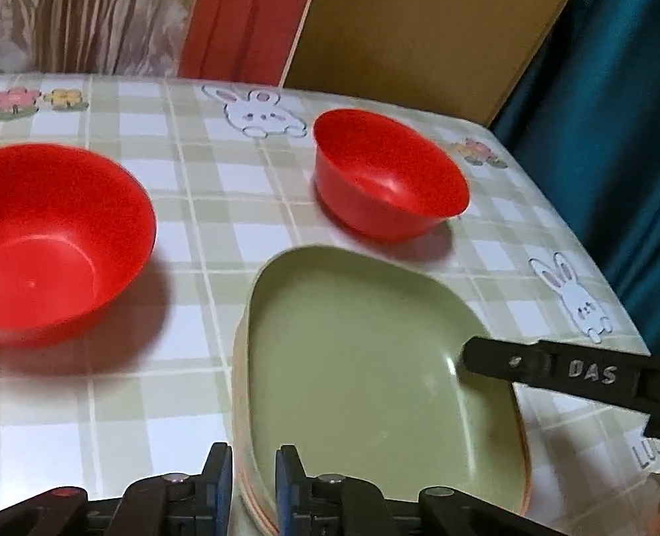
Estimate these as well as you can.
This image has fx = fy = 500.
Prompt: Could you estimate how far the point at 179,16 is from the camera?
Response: That's 0.385 meters.

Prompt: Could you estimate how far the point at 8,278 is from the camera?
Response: That's 0.201 meters.

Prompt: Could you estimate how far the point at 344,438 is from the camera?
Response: That's 0.197 meters.

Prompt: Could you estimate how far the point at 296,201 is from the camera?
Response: That's 0.333 meters.

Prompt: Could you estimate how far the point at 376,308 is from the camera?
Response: That's 0.236 meters.

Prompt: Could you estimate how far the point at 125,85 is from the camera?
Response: That's 0.364 meters.

